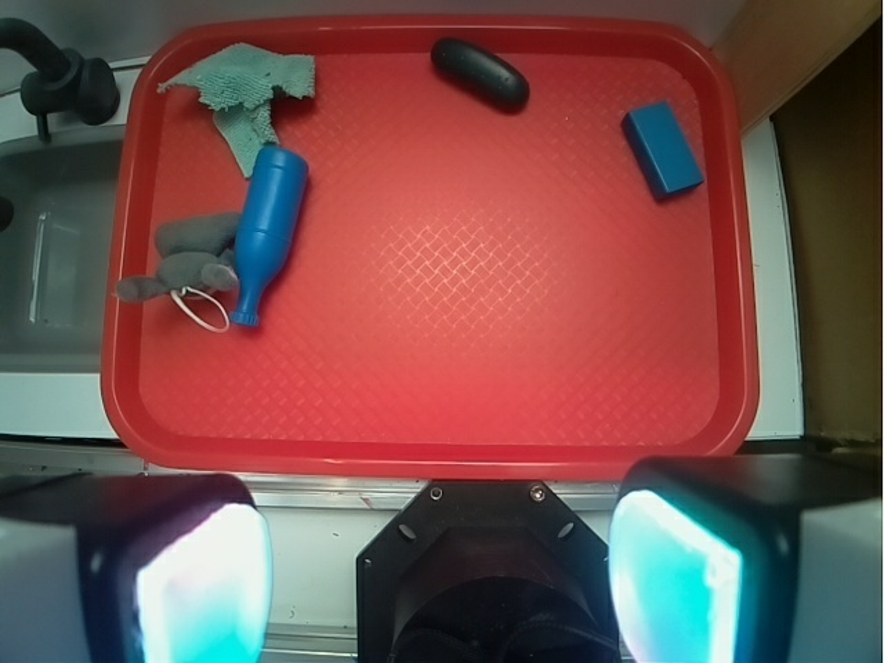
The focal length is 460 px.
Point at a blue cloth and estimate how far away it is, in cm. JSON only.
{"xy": [246, 93], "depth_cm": 28.7}
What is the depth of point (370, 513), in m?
0.292
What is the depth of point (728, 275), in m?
0.292
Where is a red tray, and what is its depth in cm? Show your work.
Pixel: (456, 416)
Opposite edges: (114, 243), (749, 252)
Span in the image = sqrt((749 - 114)^2 + (252 - 243)^2) = 635 px
True span: about 42.1 cm
Distance = focal length * true span / span in the image = 460 * 42.1 / 635 = 30.5 cm
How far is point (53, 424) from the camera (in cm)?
30.5
